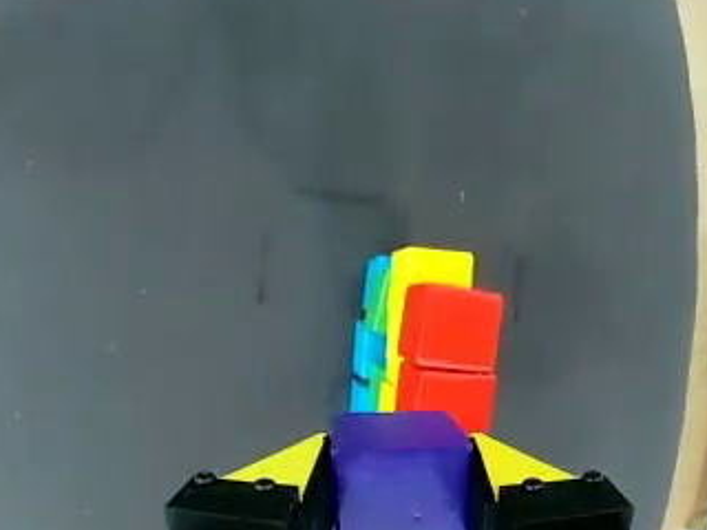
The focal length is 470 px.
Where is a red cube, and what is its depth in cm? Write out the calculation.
Location: (449, 321)
Edges: (444, 368), (457, 287)
Apparent size = √((457 − 444)² + (368 − 287)²) = 82 px
Actual size ≈ 3.0 cm
Distance from the camera = focal length × actual size ÷ apparent size = 470 × 3.0 ÷ 82 = 17.2 cm
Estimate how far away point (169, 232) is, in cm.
24.7
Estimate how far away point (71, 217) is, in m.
0.23
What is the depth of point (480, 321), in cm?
17.1
